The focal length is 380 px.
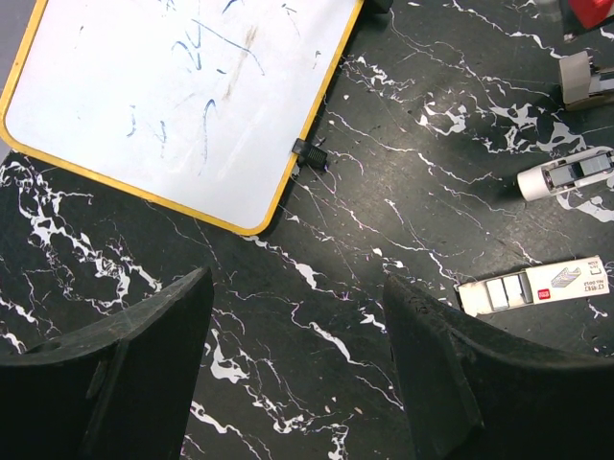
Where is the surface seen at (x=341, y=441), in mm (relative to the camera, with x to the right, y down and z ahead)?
(38, 194, 347)

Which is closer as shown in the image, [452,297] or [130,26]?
[130,26]

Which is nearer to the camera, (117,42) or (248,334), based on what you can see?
(117,42)

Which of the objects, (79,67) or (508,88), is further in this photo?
(508,88)

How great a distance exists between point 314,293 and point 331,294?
16mm

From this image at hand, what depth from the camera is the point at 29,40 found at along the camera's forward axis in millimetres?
253

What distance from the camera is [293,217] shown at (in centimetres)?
35.9

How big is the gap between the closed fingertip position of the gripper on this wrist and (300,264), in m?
0.208

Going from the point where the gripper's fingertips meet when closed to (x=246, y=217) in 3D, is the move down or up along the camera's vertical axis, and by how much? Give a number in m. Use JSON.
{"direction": "up", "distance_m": 0.032}

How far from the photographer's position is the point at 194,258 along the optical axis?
1.241 ft

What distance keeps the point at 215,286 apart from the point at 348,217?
14.8 cm

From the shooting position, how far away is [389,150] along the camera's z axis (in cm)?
34.2

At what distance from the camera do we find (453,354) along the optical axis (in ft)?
0.259

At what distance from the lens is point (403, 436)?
0.336 meters

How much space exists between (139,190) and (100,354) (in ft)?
0.811

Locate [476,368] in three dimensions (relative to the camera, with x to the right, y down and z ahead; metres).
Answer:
(0.033, 0.025, 0.069)

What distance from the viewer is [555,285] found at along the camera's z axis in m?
0.296

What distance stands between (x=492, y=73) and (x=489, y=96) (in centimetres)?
2.0

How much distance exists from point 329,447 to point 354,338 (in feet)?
0.346

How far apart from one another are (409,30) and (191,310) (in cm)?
33.2

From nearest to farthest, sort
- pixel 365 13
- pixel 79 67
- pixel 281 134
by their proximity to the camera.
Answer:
pixel 79 67
pixel 281 134
pixel 365 13

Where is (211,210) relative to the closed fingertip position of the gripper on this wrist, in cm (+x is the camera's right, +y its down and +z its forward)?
(-7.2, -3.7, 16.6)

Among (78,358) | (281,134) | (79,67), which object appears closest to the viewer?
(78,358)

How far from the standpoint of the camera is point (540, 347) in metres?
0.077

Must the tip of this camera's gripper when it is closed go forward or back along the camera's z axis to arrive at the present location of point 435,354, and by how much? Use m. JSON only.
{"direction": "back", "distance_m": 0.059}

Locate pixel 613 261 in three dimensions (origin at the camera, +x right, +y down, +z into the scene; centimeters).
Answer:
(25.8, 2.4, 30.5)

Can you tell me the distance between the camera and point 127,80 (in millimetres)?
276
